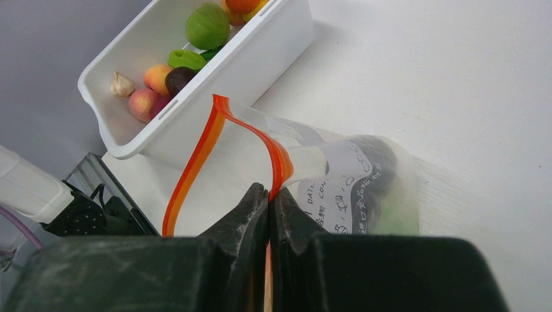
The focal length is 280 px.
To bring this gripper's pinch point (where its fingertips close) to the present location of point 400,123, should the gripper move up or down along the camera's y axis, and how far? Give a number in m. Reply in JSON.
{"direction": "up", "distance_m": 0.064}

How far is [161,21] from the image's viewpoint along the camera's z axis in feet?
1.920

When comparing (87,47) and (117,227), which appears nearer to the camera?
(117,227)

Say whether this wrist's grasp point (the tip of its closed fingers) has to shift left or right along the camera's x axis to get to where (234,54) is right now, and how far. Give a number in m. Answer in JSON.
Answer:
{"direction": "left", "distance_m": 0.054}

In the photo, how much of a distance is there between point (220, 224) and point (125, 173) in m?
0.595

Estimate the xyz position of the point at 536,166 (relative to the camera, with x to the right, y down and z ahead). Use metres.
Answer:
(0.297, 0.014, 0.315)

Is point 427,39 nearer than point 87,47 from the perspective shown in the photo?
Yes

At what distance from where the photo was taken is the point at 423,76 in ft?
1.370

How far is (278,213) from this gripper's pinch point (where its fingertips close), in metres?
0.044

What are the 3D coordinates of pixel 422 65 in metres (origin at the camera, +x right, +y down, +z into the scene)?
(0.227, -0.136, 0.426)

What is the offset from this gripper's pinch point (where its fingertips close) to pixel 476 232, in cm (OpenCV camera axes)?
(23.0, 6.9, 16.3)

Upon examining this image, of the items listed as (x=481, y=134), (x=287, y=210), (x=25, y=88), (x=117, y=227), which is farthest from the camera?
(x=25, y=88)

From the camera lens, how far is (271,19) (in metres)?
0.419

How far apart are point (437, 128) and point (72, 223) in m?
0.535

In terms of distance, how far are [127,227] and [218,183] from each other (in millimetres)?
184

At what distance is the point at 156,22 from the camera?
0.579 m

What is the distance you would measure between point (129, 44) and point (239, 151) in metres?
0.326

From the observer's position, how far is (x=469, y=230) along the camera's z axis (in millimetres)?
316

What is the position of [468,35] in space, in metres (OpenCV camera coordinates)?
(0.292, -0.179, 0.416)

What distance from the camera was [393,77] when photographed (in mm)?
438

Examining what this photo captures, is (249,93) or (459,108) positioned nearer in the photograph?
(459,108)

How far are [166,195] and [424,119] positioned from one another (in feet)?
1.481

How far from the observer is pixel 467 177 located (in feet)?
1.108

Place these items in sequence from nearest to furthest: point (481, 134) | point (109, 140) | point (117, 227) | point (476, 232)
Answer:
1. point (476, 232)
2. point (481, 134)
3. point (109, 140)
4. point (117, 227)

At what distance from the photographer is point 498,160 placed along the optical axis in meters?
0.332

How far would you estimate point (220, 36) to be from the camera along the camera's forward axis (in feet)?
1.941

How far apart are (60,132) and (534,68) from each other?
89.1 cm
